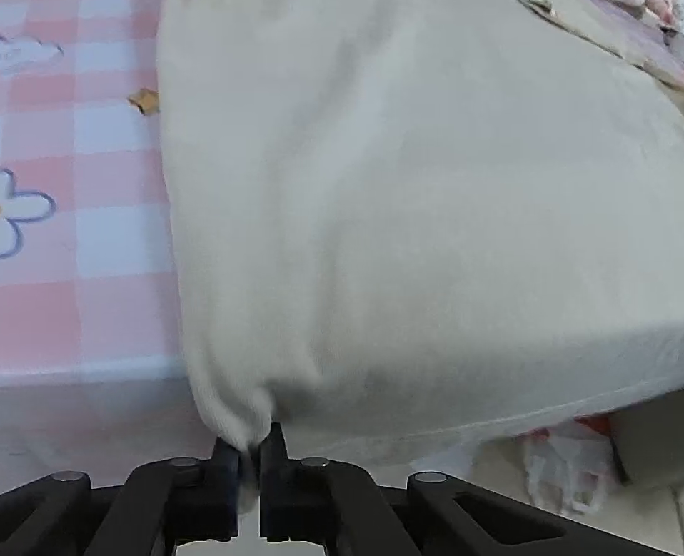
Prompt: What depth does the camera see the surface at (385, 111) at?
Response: I'd estimate 8.4 inches.

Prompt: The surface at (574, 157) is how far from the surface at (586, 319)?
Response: Just about 4.2 inches.

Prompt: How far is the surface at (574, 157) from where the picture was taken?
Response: Around 9.6 inches.

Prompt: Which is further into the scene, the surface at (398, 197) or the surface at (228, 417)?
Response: The more distant is the surface at (398, 197).

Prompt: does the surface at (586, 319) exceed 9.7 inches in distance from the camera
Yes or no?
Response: No.

